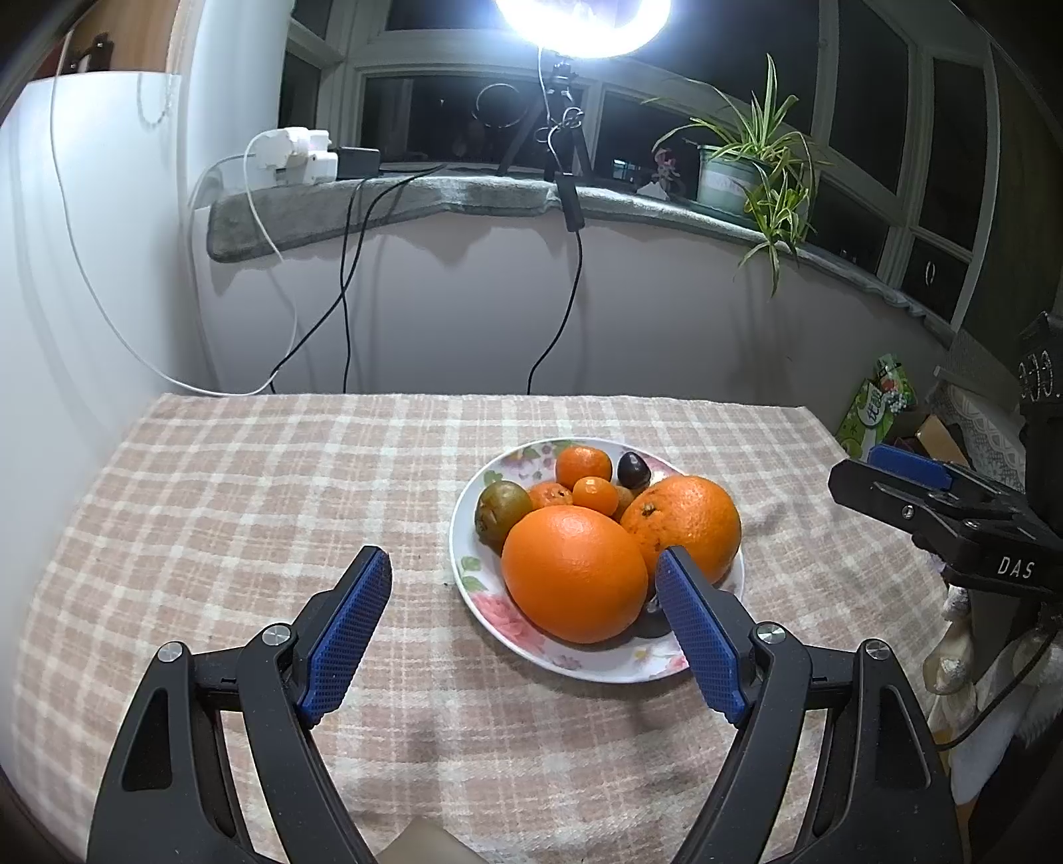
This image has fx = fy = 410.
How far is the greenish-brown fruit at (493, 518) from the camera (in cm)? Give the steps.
Actual size ≈ 3.7 cm
Opposite edges: (479, 538), (519, 485)
Apparent size = sqrt((519 - 479)^2 + (538 - 485)^2) = 66 px
Distance from the camera = focal length * actual size / apparent size = 410 * 3.7 / 66 = 23.0 cm
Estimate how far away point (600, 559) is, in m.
0.176
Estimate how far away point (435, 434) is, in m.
0.338
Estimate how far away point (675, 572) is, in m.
0.102
